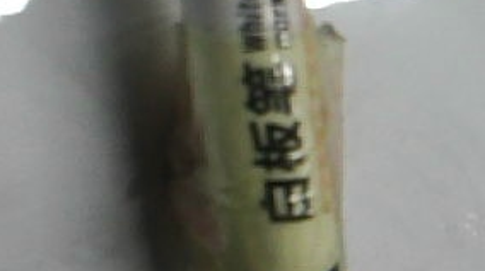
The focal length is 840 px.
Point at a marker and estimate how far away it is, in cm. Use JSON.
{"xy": [255, 72], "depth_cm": 9.5}
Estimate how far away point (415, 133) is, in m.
0.149
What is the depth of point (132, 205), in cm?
11.8
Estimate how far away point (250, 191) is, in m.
0.100
